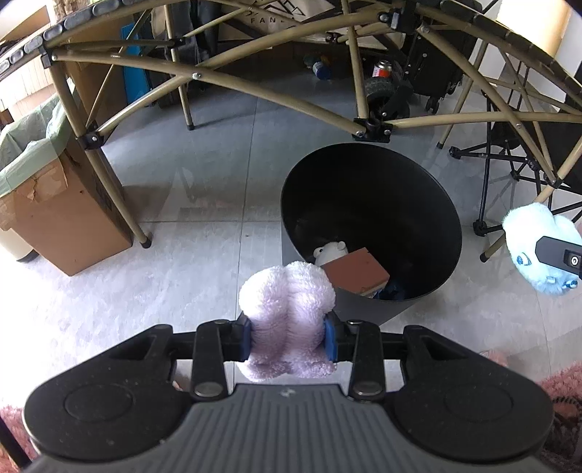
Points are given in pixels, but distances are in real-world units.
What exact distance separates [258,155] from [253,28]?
379 mm

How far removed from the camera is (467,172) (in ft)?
2.425

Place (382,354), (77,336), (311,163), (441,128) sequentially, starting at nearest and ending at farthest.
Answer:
(382,354)
(311,163)
(77,336)
(441,128)

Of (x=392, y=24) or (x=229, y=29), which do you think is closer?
(x=392, y=24)

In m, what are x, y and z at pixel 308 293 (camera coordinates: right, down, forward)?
(0.008, 0.023, 0.123)

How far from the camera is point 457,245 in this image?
0.896 feet

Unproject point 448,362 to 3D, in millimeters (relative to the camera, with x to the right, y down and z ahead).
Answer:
(46, 35, 64)

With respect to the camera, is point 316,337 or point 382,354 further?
point 316,337

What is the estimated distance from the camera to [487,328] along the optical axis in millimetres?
485

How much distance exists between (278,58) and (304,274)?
4.237 feet

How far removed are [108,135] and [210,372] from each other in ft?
3.383

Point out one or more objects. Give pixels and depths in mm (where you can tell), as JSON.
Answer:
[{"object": "small white plush toy", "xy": [329, 251], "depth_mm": 468}, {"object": "cardboard box", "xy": [69, 222], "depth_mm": 398}, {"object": "green liner bag", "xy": [33, 153]}, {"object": "black bin", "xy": [418, 204], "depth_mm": 354}, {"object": "brown box", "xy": [355, 273], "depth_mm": 407}, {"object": "pink plush toy", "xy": [287, 291], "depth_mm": 125}]

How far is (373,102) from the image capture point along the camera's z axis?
713mm

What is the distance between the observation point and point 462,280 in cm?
54.6

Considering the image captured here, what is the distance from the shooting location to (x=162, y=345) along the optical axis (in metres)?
0.077

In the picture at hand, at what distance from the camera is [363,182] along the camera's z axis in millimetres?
393

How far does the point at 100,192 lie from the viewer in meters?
0.441

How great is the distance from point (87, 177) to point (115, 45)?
243 millimetres
